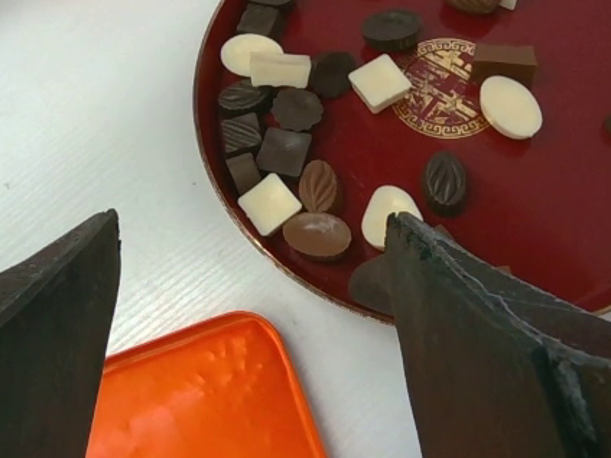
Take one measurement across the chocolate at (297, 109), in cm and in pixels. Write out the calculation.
Physical size ≈ 2.9 cm
Endpoints: (272, 109), (322, 109)
Size in the image = 322 − 272 = 50 px
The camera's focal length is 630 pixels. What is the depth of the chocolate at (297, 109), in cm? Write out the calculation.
Depth = focal length × physical size / size in the image = 630 × 2.9 / 50 = 36.5 cm
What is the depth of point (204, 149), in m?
0.358
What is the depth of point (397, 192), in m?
0.332
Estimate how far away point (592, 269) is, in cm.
31.4
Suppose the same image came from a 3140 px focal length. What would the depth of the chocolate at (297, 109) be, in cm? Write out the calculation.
Depth = focal length × physical size / size in the image = 3140 × 2.9 / 50 = 182.1 cm
